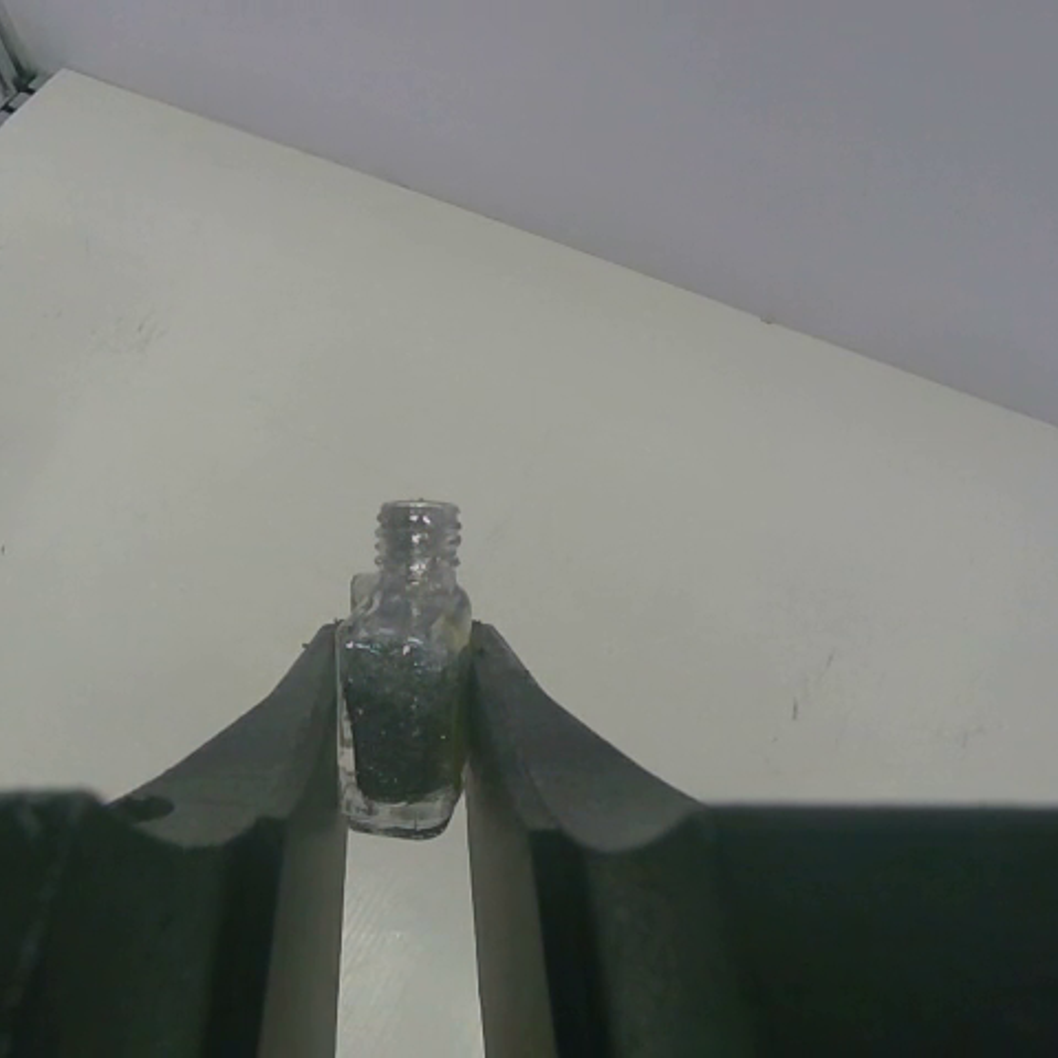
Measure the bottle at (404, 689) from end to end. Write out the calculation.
Physical size ≈ 4.7 cm
Edges: (404, 501), (404, 836)
Size in the image = 836 - 501 = 335 px
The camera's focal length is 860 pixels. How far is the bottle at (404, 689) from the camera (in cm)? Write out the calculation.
Depth = focal length · physical size / size in the image = 860 · 4.7 / 335 = 12.1 cm
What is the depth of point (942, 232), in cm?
54.3
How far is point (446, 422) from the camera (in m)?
0.630
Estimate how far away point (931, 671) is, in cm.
53.9
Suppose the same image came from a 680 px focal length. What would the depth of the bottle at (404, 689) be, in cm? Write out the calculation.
Depth = focal length · physical size / size in the image = 680 · 4.7 / 335 = 9.5 cm
